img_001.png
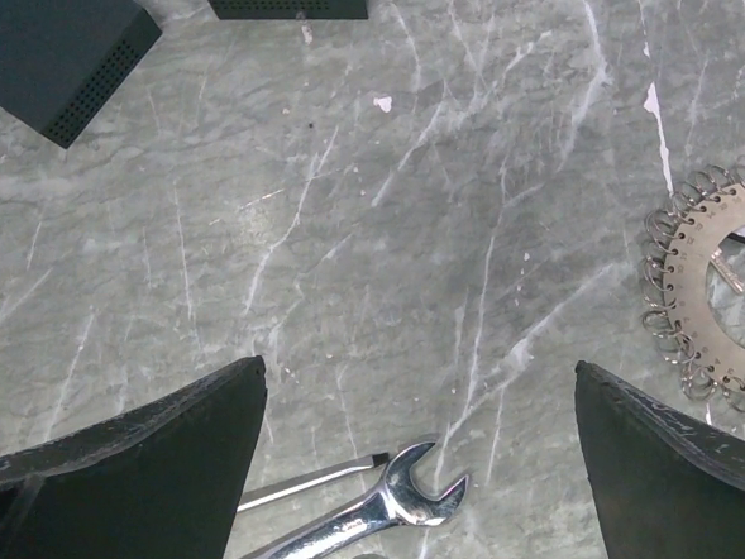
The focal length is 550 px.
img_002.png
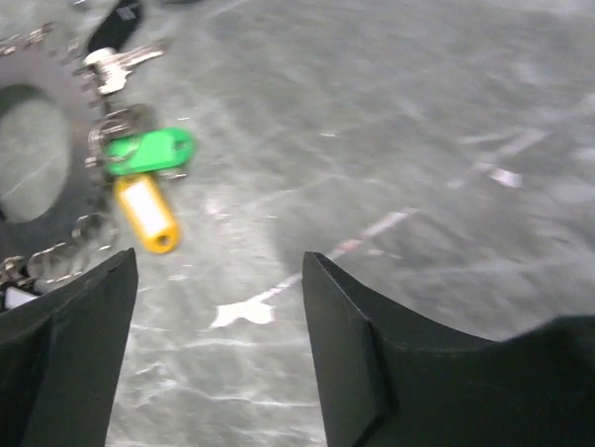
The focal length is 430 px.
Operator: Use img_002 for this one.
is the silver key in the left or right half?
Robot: left
